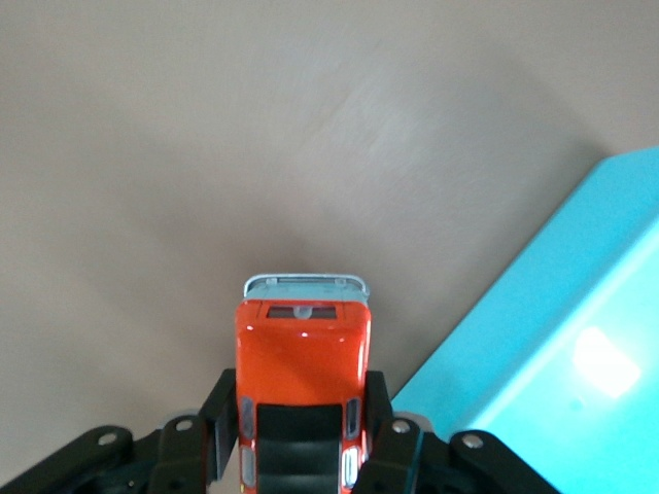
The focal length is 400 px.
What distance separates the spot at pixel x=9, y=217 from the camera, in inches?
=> That's 11 in.
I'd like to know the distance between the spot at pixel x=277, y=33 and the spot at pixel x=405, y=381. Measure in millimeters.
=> roughly 257 mm
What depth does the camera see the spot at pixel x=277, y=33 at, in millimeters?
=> I'd say 255 mm.
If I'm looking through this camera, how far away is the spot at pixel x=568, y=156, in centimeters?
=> 27 cm or so.
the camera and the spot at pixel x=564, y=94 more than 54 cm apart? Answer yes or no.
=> No
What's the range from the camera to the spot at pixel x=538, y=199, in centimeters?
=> About 28 cm from the camera.
